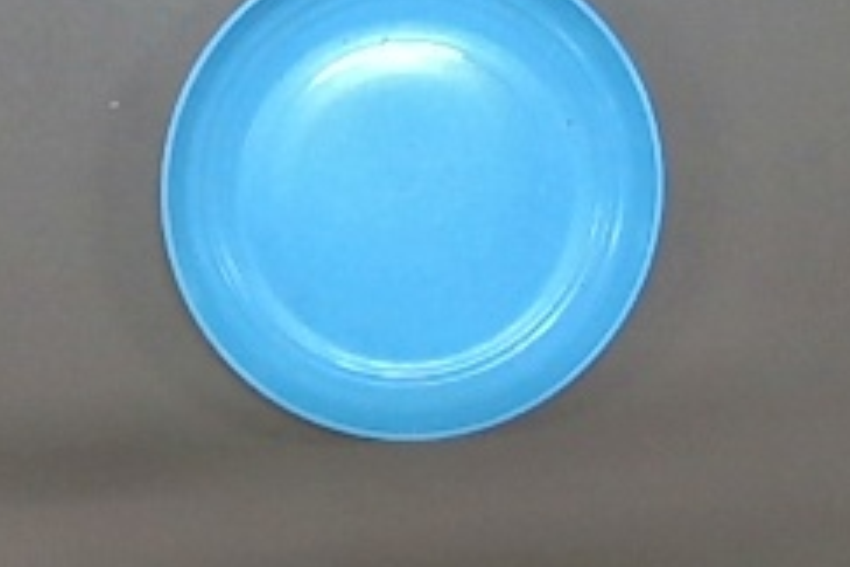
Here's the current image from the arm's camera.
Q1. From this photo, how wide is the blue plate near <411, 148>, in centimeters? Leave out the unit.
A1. 19.8

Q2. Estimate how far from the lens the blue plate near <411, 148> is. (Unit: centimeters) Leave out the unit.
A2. 55.3

